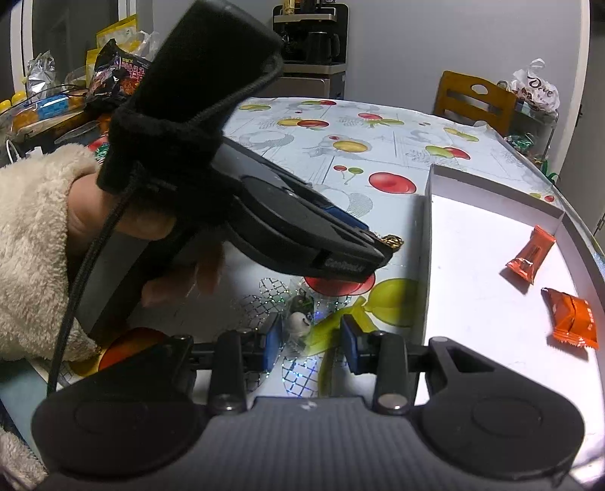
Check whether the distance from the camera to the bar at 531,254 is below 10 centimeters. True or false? false
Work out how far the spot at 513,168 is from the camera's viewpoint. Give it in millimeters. 400 millimeters
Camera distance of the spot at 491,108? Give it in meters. 1.039 meters
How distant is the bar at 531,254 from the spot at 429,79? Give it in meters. 1.363 meters
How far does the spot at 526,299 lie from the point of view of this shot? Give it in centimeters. 18.3 centimeters
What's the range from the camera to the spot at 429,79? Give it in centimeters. 115.6 centimeters
